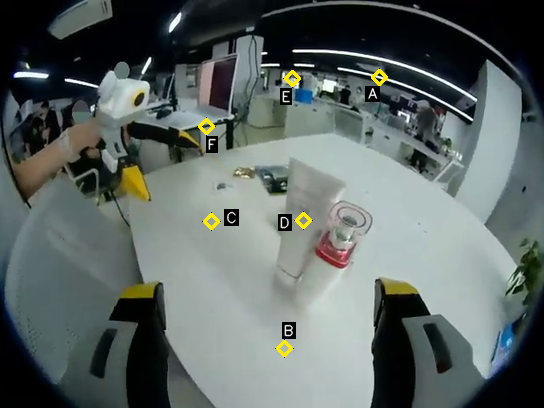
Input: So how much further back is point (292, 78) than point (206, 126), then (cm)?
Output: approximately 369.0 centimetres
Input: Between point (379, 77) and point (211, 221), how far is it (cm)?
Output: approximately 550.5 centimetres
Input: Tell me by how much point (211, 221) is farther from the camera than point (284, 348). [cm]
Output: approximately 17.8 centimetres
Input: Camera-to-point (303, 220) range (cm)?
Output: approximately 18.8 centimetres
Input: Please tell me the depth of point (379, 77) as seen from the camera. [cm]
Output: approximately 337.3 centimetres
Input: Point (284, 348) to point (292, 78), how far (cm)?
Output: approximately 555.2 centimetres
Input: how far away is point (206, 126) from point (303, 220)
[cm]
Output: approximately 52.8 centimetres
